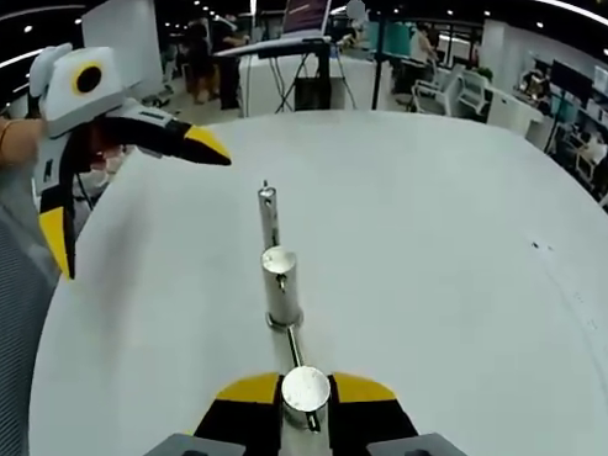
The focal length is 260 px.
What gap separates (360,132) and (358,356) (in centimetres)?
41.0

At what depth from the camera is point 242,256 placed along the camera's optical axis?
0.228m

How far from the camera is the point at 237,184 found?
1.055 feet

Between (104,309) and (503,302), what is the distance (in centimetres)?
37.1

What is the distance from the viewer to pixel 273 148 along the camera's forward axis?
1.318 feet

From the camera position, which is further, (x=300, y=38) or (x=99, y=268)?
(x=300, y=38)

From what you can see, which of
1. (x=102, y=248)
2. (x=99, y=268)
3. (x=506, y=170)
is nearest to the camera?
(x=99, y=268)

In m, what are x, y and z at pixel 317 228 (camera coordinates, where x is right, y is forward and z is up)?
(0.013, 0.256, 0.000)

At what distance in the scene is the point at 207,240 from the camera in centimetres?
24.5

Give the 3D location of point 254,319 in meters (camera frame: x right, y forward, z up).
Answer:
(-0.036, 0.181, -0.067)

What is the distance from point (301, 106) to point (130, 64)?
2.587m

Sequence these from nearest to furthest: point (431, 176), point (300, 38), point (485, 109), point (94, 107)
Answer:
point (94, 107) < point (431, 176) < point (300, 38) < point (485, 109)

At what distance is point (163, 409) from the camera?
0.404 feet

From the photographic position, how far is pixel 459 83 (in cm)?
284.8

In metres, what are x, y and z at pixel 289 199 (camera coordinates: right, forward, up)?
(-0.016, 0.293, 0.033)

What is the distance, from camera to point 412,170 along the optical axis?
355mm

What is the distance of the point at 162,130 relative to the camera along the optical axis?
0.189m

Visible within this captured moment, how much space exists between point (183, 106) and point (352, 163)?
4.355 metres

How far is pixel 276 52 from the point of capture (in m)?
0.564

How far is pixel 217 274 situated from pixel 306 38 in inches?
21.46

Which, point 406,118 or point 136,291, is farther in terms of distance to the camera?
point 406,118

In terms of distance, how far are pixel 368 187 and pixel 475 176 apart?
21.5 centimetres

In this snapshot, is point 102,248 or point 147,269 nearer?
point 147,269
